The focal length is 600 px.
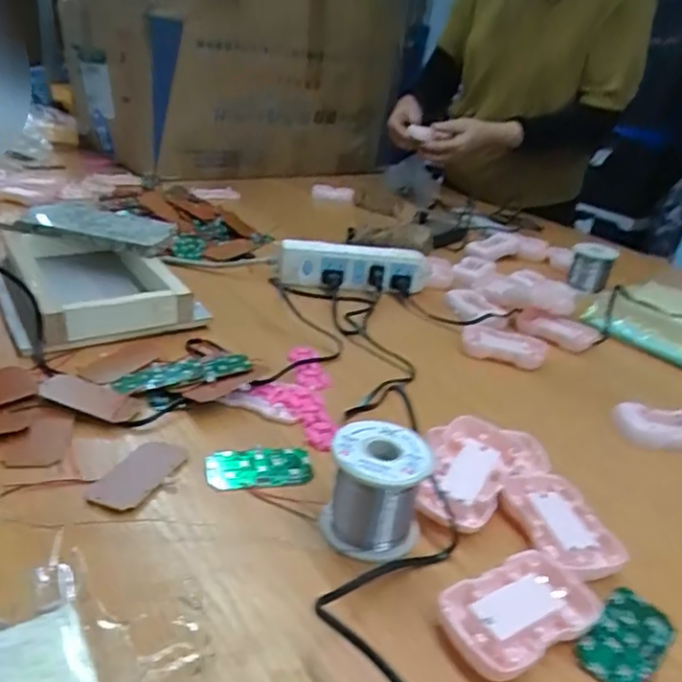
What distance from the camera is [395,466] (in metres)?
0.357

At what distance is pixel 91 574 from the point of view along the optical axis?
1.117 feet

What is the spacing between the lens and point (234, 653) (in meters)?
0.296

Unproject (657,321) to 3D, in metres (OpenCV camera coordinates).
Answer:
(0.385, -0.024, 0.722)

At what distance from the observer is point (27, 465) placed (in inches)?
16.36

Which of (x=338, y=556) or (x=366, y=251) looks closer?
(x=338, y=556)

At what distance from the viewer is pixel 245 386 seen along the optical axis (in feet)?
1.668

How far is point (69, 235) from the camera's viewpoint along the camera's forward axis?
71.3 centimetres

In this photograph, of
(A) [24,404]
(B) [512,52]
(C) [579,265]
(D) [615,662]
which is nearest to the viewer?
(D) [615,662]

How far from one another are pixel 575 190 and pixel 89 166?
1.066m

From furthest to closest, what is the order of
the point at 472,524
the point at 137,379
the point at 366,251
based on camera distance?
the point at 366,251
the point at 137,379
the point at 472,524

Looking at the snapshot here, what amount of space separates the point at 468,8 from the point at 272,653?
132.5 cm

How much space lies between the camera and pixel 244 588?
338 mm

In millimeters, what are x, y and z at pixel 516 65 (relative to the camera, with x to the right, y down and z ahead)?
(344, -538, 1175)

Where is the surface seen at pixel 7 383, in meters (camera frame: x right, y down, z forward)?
(-0.265, 0.034, 0.481)

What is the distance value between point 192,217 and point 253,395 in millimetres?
478

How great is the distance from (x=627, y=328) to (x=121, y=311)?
22.83 inches

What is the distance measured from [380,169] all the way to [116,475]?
1.348m

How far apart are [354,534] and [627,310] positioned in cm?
53.2

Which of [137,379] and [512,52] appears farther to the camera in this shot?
[512,52]

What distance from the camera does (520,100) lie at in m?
1.215

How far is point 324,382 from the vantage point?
555 mm

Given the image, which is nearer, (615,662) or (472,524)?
(615,662)
